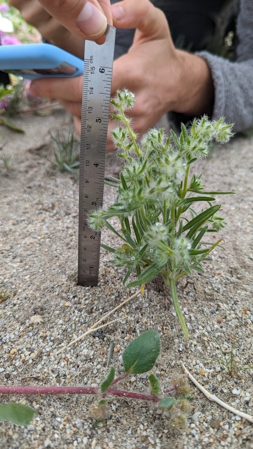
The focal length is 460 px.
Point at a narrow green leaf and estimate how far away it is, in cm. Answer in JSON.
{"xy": [210, 192], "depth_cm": 28.0}
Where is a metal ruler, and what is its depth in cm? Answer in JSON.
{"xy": [93, 149], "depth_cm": 29.2}
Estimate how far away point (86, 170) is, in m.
0.296
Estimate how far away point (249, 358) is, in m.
0.284
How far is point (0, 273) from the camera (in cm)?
33.7
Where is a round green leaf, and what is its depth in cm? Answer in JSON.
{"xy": [142, 353], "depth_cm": 26.3}
